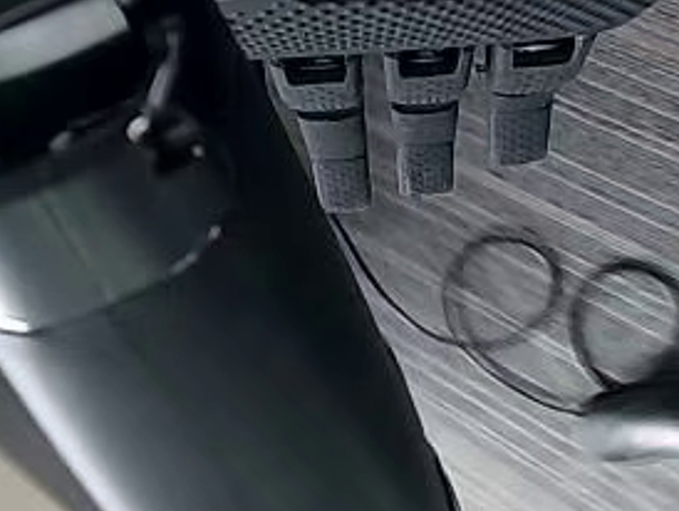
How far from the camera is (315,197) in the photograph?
0.261 feet

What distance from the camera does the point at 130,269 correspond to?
0.065 m

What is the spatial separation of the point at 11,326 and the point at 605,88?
0.635 metres

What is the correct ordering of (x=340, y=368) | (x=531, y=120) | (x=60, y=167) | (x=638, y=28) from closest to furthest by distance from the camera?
(x=60, y=167)
(x=340, y=368)
(x=531, y=120)
(x=638, y=28)

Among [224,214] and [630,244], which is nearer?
[224,214]

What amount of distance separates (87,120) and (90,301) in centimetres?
1.6

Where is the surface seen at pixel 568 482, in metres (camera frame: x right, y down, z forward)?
(0.238, 0.235, 0.767)

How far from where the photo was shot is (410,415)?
9.5cm

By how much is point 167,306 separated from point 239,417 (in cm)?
1.5

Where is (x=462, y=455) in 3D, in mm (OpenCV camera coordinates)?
(138, 223, 827)

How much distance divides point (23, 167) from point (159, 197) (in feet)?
0.037

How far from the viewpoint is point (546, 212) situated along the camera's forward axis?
2.282 feet

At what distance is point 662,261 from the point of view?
0.651 metres

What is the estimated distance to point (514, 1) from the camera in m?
0.082

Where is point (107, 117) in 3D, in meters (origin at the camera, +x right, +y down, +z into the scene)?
(-0.019, -0.011, 0.063)

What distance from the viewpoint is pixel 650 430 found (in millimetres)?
665

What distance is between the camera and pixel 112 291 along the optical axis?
0.066 metres

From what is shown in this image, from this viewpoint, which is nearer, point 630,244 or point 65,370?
point 65,370

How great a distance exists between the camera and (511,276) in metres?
0.735

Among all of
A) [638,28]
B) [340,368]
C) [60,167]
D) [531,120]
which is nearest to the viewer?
[60,167]

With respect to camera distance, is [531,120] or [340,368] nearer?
[340,368]

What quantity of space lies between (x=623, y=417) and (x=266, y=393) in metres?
0.683

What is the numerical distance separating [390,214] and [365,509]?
703 mm
